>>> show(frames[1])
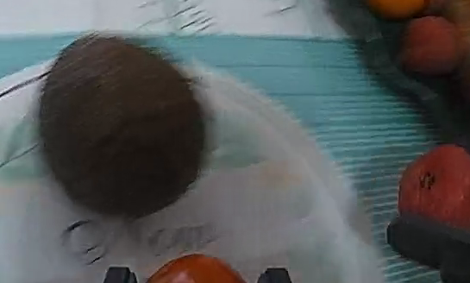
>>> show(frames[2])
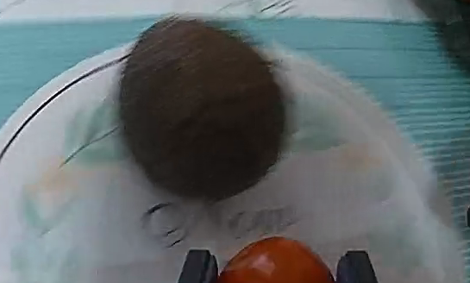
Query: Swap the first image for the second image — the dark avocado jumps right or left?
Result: right
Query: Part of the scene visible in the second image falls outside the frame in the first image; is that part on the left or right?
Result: left
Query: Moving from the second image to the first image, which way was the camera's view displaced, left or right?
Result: right
